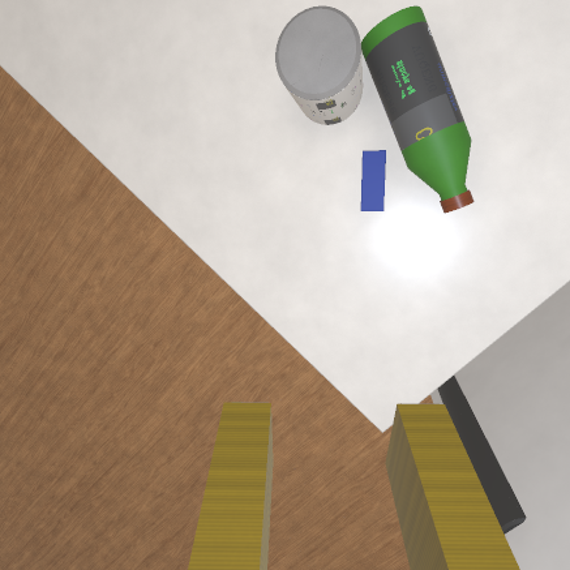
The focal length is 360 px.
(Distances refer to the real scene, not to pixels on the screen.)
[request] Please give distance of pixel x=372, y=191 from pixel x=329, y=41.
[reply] 159 millimeters.
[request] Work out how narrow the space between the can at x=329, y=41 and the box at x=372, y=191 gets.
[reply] 41 millimeters.
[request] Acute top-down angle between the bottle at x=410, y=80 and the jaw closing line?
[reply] 66 degrees.
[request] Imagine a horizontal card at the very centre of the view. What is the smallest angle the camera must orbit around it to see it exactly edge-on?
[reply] 72 degrees.
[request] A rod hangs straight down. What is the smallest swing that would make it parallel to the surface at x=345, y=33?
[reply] 89 degrees.
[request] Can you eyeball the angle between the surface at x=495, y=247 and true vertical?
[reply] 90 degrees.
